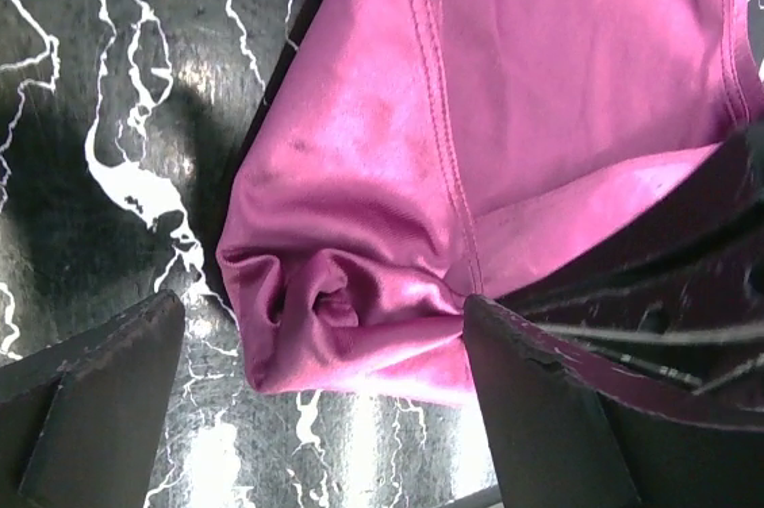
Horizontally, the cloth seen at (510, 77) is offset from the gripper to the right.
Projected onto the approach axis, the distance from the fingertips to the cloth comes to 9.7 cm.
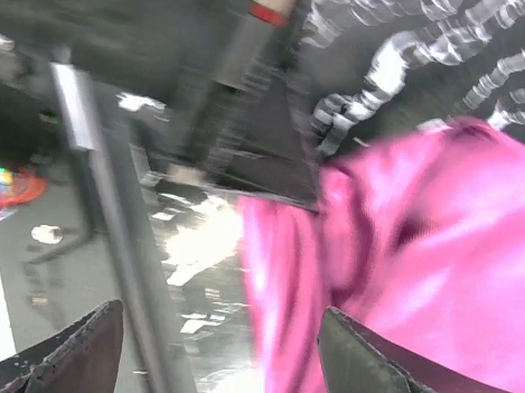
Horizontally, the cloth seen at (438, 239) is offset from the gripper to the right.
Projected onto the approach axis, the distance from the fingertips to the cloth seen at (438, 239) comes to 8.0 cm.
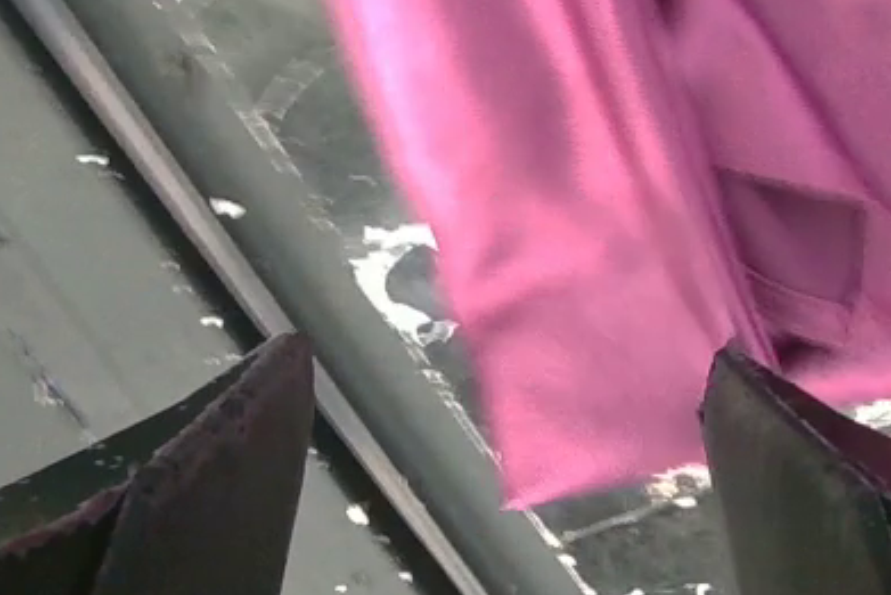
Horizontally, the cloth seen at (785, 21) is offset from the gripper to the right.
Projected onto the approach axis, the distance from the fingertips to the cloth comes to 5.2 cm.
